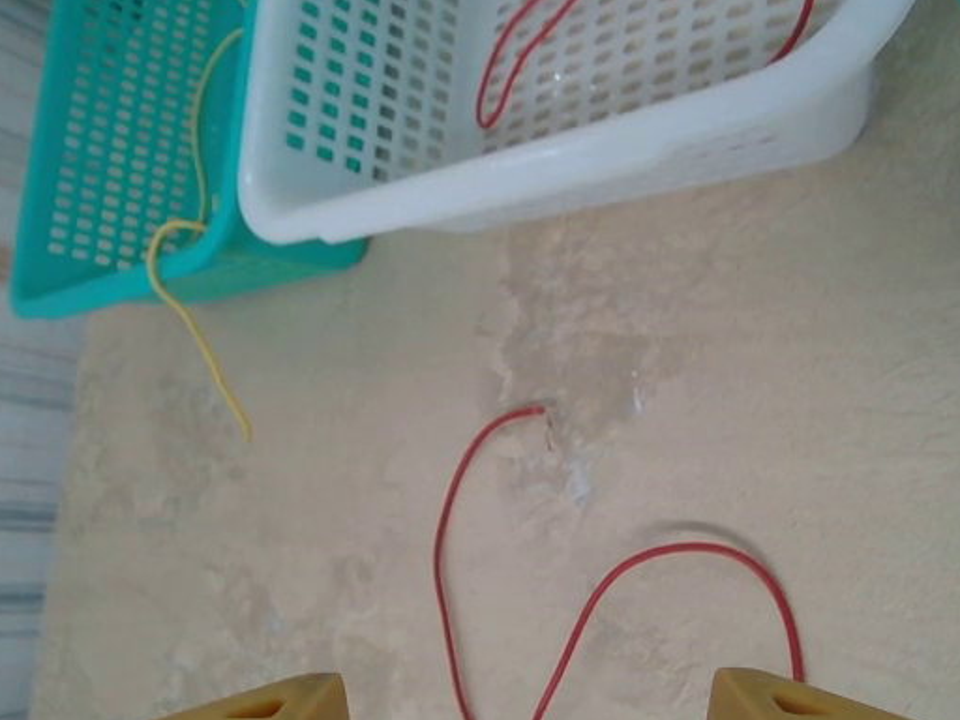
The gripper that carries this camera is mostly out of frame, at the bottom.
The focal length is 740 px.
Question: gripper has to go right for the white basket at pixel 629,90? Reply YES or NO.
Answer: YES

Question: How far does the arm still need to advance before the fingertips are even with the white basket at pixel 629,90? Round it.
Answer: 28 centimetres

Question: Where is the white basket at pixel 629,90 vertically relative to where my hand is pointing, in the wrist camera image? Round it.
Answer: up by 6 centimetres

